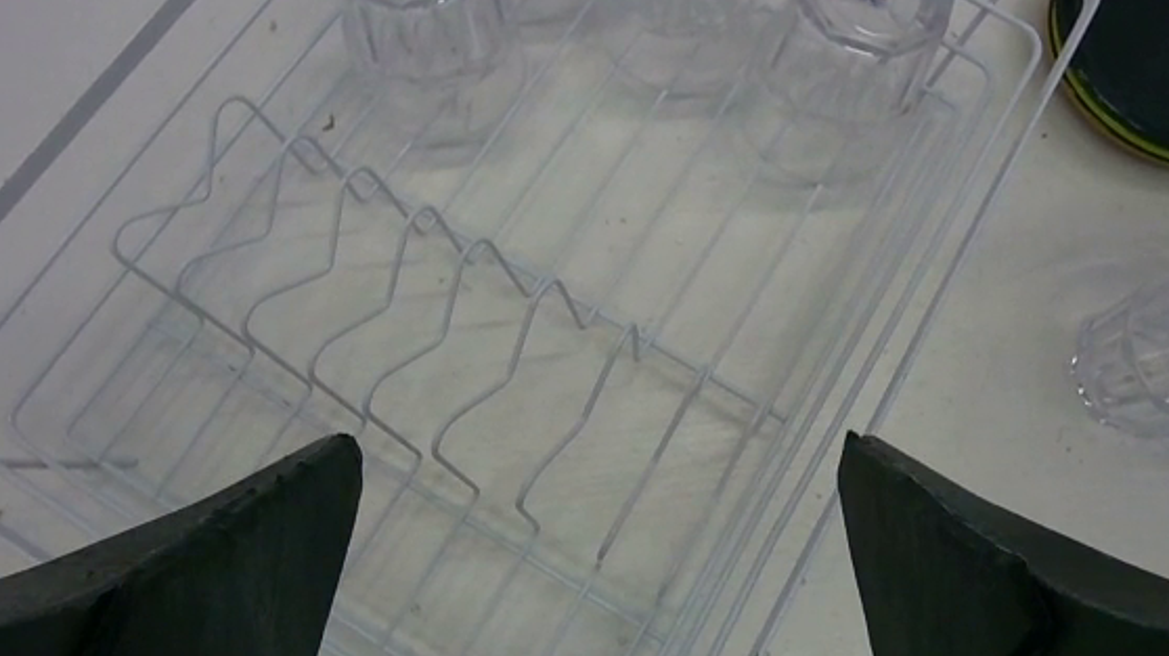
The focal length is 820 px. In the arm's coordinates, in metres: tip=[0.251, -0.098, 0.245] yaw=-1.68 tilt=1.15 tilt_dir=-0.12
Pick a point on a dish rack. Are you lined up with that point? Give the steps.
Dish rack: pixel (593, 342)
Where the gripper would land, going straight down: (591, 570)
Offset right in the image ≈ -0.002 m
Offset up in the image ≈ 0.105 m
Image right, in the arm's axes = (cos(yaw), sin(yaw)) = (cos(-1.68), sin(-1.68)) = (-0.109, -0.994)
Image up, in the arm's axes = (-sin(yaw), cos(yaw)) = (0.994, -0.109)
Move = offset right * image right + offset up * image up = -0.002 * (-0.109, -0.994) + 0.105 * (0.994, -0.109) = (0.105, -0.009) m
Goal = tip + move = (0.251, -0.098) + (0.105, -0.009) = (0.356, -0.107) m
Distance to move = sqrt(0.105^2 + (-0.009)^2) = 0.105 m
Lined up (within 0.02 m)? 0.105 >= 0.02, so no
